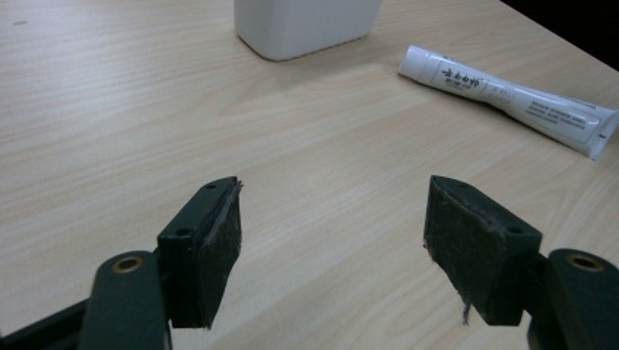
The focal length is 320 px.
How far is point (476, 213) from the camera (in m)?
0.08
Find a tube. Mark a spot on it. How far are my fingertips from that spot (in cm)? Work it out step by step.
Where the fingertips would meet: pixel (336, 196), depth ≈ 11.4 cm
Tube: pixel (578, 123), depth ≈ 27.7 cm
Ahead = object depth - fingertip depth = 27.7 - 11.4 = 16.3 cm
Right of the fingertips ≈ 22.7 cm
Down from the fingertips ≈ -5.3 cm
Total distance = √(ahead² + right² + down²) = √(16.3² + 22.7² + (-5.3)²) = 28.4 cm
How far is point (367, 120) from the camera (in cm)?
25.8
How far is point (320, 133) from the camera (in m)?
0.24
